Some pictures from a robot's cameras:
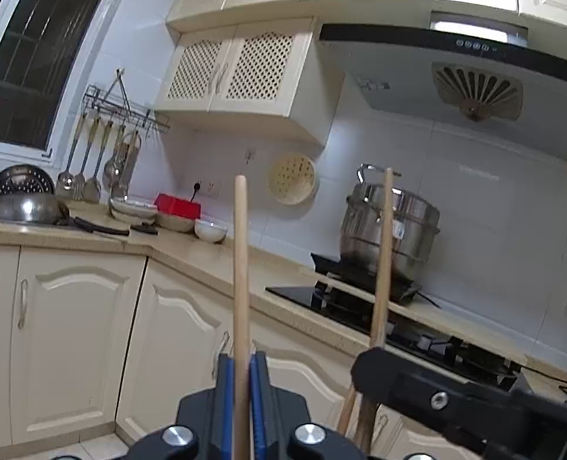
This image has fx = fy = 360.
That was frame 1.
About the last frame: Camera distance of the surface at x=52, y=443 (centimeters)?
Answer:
around 87.4cm
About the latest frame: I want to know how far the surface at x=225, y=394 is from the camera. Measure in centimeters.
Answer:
around 9.4cm
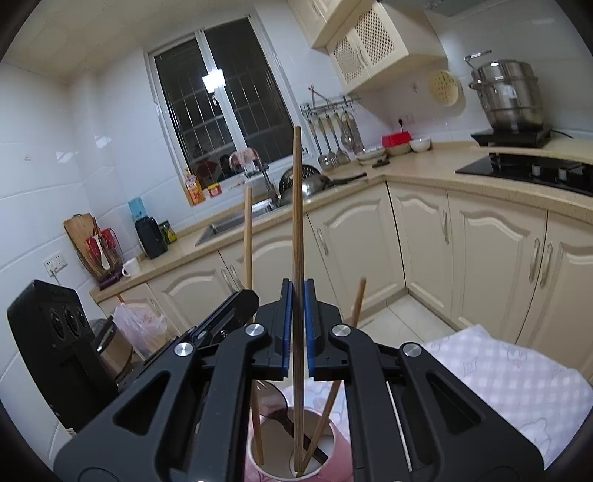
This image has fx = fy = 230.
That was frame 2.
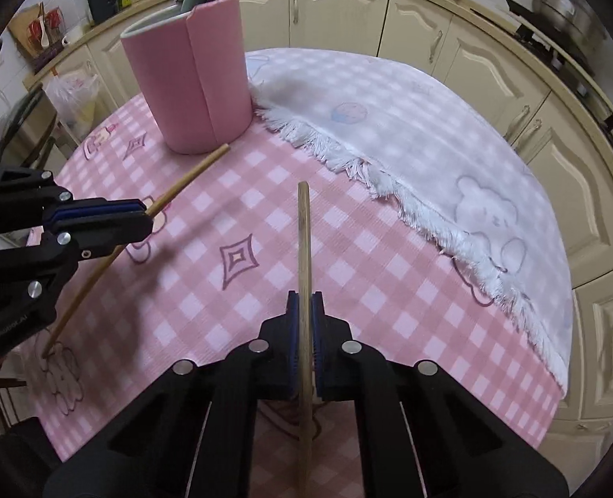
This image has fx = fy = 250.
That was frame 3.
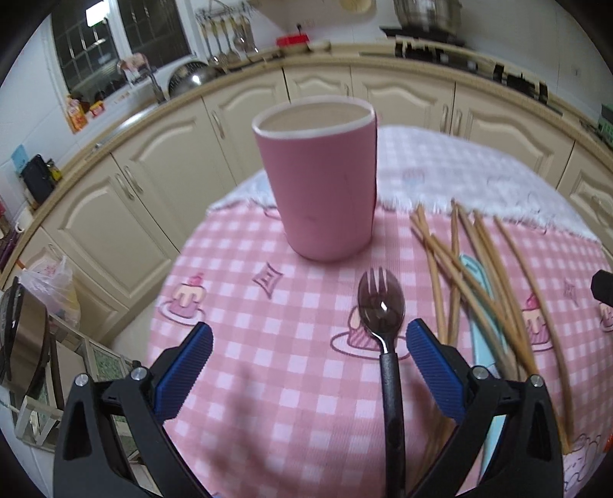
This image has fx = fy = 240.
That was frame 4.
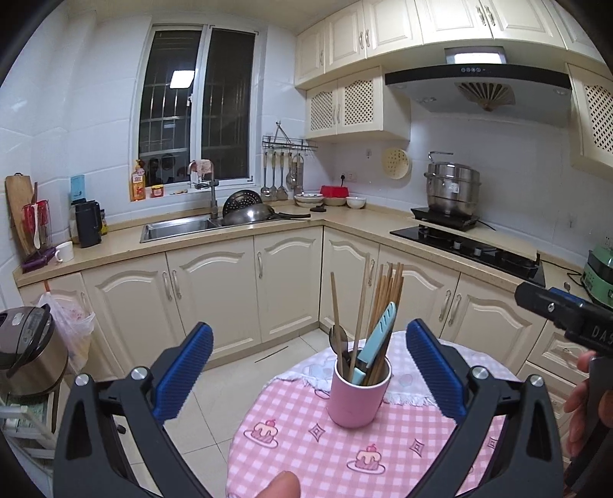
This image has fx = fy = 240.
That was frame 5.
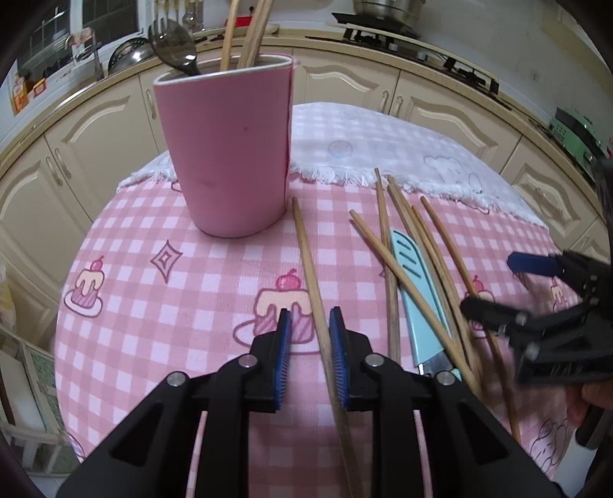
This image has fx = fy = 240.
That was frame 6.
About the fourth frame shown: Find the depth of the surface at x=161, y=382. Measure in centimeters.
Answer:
around 6.3cm
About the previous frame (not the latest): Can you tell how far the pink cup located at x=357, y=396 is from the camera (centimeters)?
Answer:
around 26.1cm
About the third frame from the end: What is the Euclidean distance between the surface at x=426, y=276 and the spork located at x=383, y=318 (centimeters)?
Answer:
around 5.5cm
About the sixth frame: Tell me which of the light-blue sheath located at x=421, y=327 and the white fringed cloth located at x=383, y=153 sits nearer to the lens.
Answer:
the light-blue sheath
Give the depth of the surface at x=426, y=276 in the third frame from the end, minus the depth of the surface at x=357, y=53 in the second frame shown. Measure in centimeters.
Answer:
-89.6cm
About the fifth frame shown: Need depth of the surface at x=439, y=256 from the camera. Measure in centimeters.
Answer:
around 80.1cm
